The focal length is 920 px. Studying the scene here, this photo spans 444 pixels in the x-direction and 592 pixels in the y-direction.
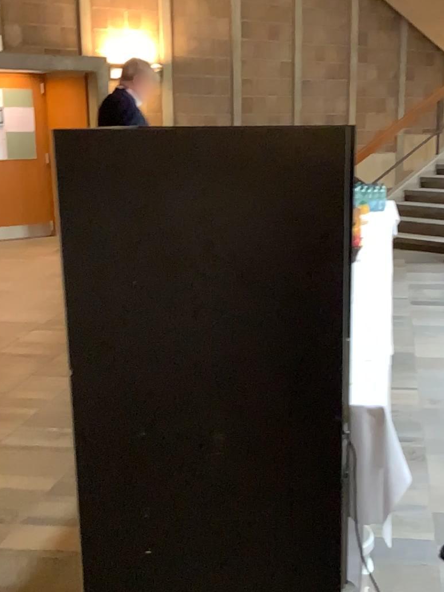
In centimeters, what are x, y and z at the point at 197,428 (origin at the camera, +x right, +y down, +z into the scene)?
(-6, 30, 205)

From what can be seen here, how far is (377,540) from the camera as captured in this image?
324cm

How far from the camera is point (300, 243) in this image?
76.2 inches

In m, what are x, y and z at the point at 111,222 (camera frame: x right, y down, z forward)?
(-0.24, -0.16, 1.99)

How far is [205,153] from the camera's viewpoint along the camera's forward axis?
1.93m

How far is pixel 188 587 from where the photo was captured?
213 cm

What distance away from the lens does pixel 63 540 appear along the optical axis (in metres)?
3.43

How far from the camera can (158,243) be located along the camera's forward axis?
1978 mm

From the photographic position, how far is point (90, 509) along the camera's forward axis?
2.12m

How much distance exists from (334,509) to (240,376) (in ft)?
1.22

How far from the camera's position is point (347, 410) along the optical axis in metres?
2.05

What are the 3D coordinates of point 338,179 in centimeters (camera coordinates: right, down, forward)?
(24, -24, 190)

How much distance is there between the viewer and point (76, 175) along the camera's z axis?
77.6 inches
